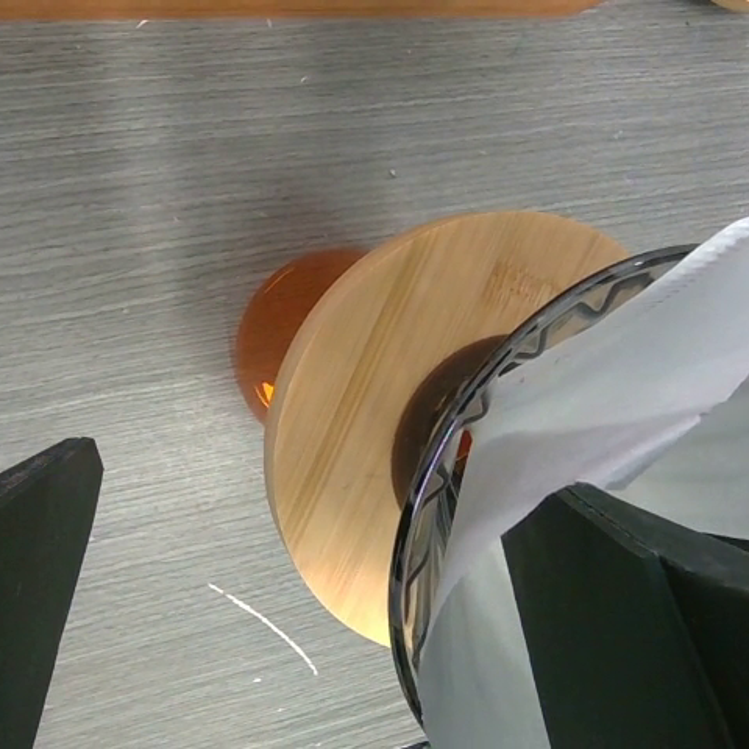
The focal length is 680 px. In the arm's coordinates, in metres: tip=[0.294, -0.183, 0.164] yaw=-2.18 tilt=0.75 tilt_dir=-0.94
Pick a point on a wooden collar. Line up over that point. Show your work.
Wooden collar: at (375, 375)
Where the gripper would land: (282, 450)
Offset right in the picture ≈ 0.022 m
Offset up in the picture ≈ 0.017 m
Picture right, in the arm's axes = (cos(yaw), sin(yaw)) = (cos(-2.18), sin(-2.18)) = (-0.572, -0.820)
Picture up, in the arm's axes = (-sin(yaw), cos(yaw)) = (0.820, -0.572)
Move = offset right × picture right + offset up × picture up = 0.022 × (-0.572, -0.820) + 0.017 × (0.820, -0.572) = (0.001, -0.028) m
New position = tip + move = (0.294, -0.183) + (0.001, -0.028) = (0.295, -0.211) m
Length of the move = √(0.001² + (-0.028)²) = 0.028 m
Lined up before moving (within 0.02 m)? 0.028 ≥ 0.02, so no
